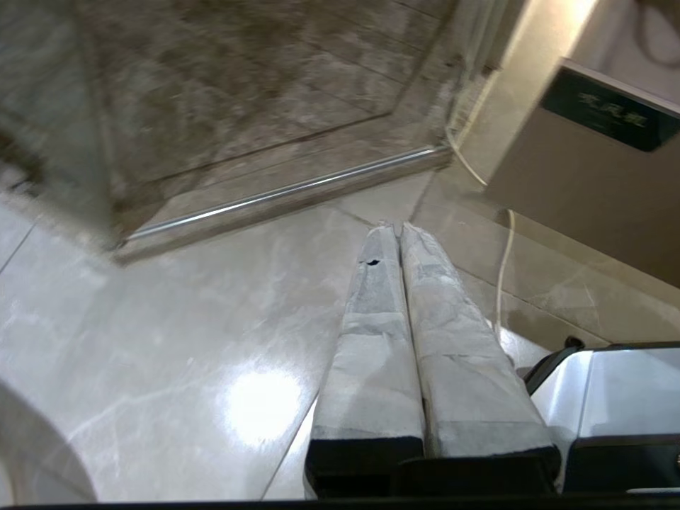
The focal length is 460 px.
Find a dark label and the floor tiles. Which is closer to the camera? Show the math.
Dark label: pixel (611, 118), depth ≈ 35.5 cm
Floor tiles: pixel (150, 318), depth ≈ 76.9 cm
Comparison: 35.5 < 76.9
Closer to the camera: dark label
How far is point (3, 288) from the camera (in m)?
0.793
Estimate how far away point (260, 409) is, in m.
0.726
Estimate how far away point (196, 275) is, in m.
0.786
